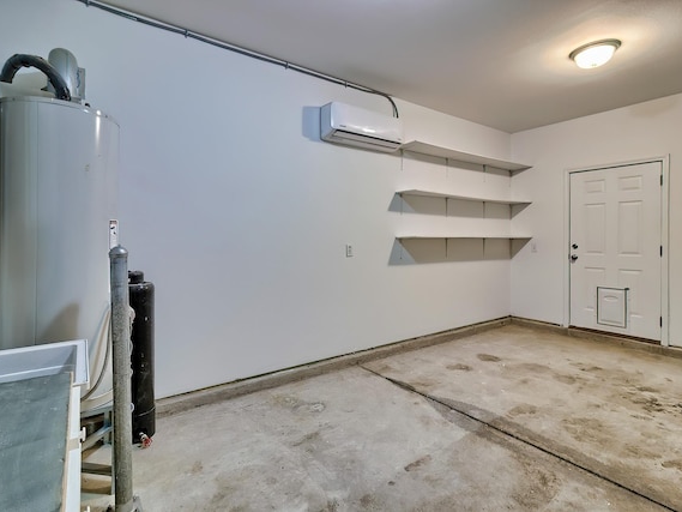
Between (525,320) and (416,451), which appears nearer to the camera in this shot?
(416,451)

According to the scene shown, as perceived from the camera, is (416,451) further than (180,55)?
No

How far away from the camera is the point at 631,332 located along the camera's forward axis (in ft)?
14.1

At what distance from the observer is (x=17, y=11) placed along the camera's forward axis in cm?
210

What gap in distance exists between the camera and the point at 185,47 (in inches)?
105

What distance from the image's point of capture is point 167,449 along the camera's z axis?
218 centimetres

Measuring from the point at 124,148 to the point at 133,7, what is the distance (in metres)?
0.92

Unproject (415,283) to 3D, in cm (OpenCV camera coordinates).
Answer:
(87, 32, 423)

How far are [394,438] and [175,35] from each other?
3.18 meters

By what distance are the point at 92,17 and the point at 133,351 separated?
214cm

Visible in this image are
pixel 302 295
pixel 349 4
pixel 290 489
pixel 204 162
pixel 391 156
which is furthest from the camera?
pixel 391 156

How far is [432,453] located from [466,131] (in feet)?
13.1

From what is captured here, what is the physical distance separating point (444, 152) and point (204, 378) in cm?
346

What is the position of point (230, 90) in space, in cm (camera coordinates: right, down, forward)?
(-88, -132, 288)

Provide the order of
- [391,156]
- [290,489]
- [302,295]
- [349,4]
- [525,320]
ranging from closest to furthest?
[290,489] → [349,4] → [302,295] → [391,156] → [525,320]

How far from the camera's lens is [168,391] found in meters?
2.65

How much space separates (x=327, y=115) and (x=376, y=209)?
3.59ft

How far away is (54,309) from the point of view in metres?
1.79

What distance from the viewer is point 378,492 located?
1.83 meters

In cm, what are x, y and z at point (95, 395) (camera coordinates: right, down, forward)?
(-131, 74, 193)

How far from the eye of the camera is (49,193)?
1.76 meters

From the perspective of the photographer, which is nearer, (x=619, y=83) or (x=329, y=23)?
(x=329, y=23)

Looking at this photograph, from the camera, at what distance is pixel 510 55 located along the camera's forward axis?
3.01 meters
